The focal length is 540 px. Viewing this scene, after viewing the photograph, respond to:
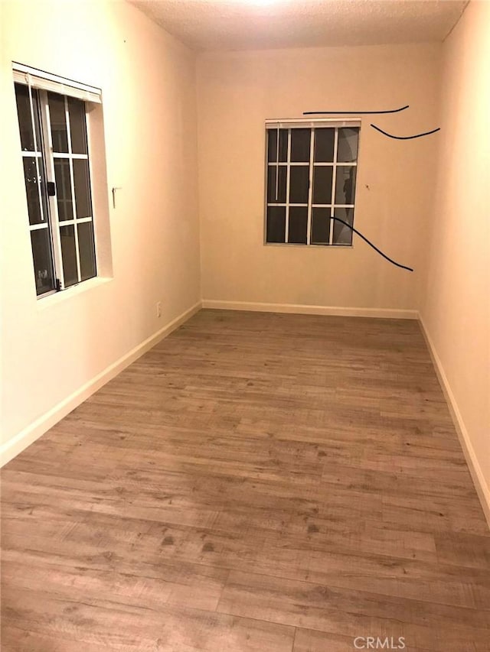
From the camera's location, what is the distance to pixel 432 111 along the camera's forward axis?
4.80m

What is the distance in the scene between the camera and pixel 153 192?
4301 mm

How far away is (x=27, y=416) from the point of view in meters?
2.83

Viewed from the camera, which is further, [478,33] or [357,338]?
[357,338]

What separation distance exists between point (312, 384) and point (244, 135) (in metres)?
2.76

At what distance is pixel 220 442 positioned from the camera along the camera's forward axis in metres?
2.89

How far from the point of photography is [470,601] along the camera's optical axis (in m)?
1.83

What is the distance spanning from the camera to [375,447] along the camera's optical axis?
111 inches

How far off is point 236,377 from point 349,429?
1024 millimetres

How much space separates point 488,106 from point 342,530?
2248mm

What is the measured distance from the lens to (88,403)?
3363 millimetres

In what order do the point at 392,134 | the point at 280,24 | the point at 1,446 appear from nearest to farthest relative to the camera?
the point at 1,446
the point at 280,24
the point at 392,134

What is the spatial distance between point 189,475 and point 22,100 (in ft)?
6.91

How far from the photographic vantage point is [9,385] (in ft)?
8.70

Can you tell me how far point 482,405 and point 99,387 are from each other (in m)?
2.34

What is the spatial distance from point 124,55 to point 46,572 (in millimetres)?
3232

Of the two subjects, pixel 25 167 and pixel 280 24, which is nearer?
pixel 25 167

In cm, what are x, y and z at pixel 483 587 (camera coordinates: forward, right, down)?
(188, 84, 92)

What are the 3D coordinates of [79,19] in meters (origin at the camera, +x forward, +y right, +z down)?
(3.07, -0.95, -1.76)

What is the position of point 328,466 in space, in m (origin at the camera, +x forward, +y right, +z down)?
(2.64, 0.41, 0.69)

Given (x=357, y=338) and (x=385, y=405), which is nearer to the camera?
(x=385, y=405)

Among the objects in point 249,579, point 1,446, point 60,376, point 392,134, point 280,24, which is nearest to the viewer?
point 249,579

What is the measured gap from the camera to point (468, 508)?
7.59 feet
